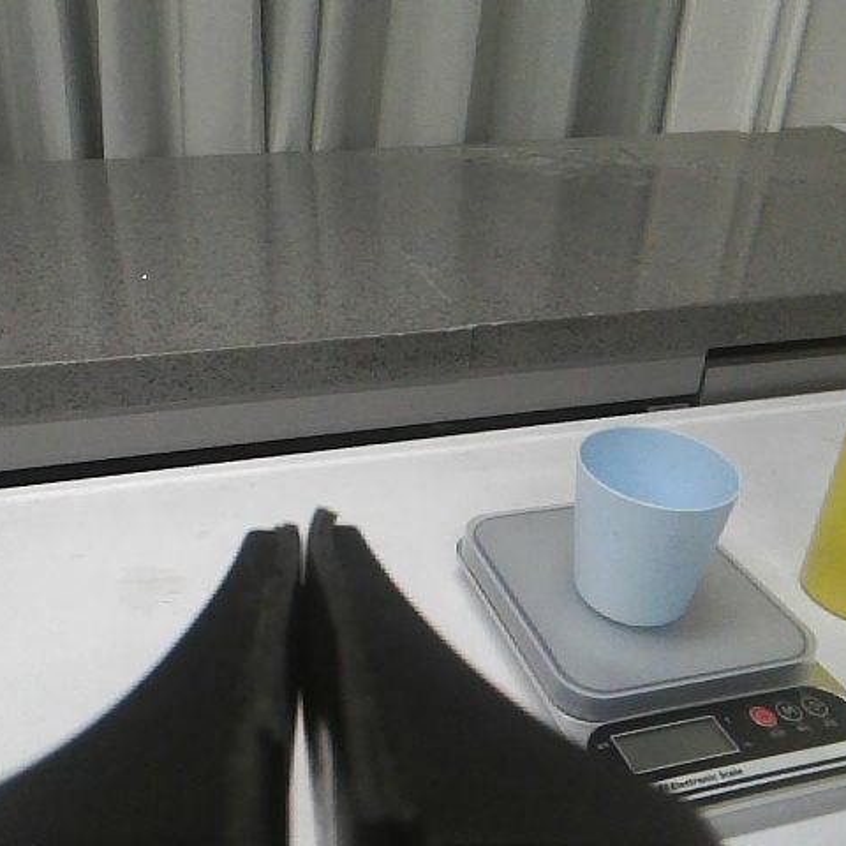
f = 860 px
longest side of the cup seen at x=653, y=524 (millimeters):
101
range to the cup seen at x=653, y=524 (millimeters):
405
